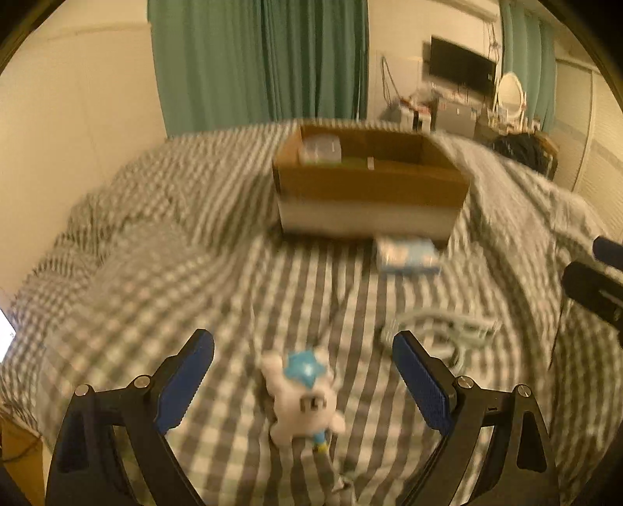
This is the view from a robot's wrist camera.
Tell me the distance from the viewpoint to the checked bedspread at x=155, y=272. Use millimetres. The checked bedspread at x=155, y=272 sits about 189 mm away.
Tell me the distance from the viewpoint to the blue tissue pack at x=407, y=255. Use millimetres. The blue tissue pack at x=407, y=255 sits about 236 mm away.
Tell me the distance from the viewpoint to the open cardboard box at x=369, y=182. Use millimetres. The open cardboard box at x=369, y=182 sits about 218 mm away.
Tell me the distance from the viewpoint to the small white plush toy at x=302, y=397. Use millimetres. The small white plush toy at x=302, y=397 sits about 135 mm away.
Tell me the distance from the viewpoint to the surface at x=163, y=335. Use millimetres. The surface at x=163, y=335 sits about 137 mm away.
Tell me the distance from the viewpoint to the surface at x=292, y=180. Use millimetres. The surface at x=292, y=180 sits about 228 mm away.
